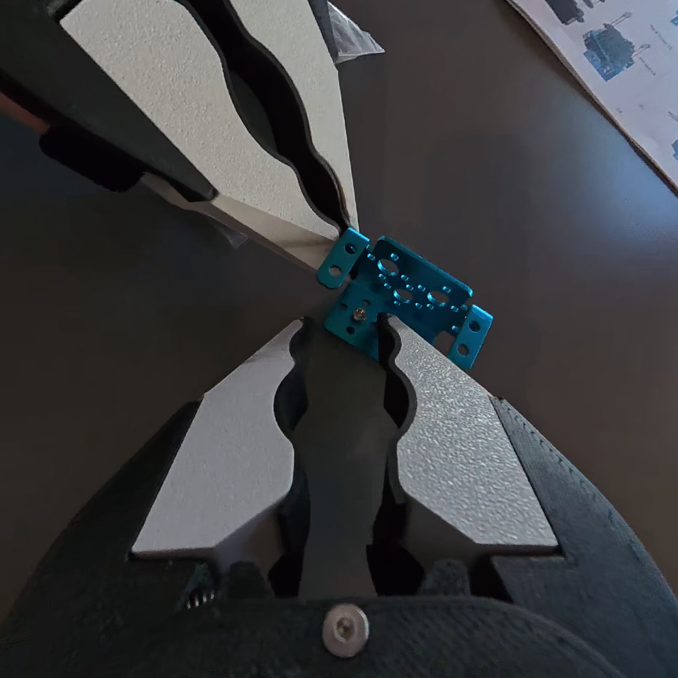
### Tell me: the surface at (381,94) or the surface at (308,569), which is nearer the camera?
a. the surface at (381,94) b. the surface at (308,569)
b.

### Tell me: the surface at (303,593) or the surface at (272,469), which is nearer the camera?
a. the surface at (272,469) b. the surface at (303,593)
a.

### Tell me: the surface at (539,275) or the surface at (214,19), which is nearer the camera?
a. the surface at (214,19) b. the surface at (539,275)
a.

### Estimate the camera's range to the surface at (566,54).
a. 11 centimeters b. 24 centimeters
b.

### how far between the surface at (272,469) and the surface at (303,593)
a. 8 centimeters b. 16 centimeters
a.

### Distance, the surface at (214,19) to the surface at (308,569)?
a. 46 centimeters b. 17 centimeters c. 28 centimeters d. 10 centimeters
b.

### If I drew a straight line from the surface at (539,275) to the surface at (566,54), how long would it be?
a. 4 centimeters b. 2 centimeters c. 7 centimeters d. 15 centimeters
d.

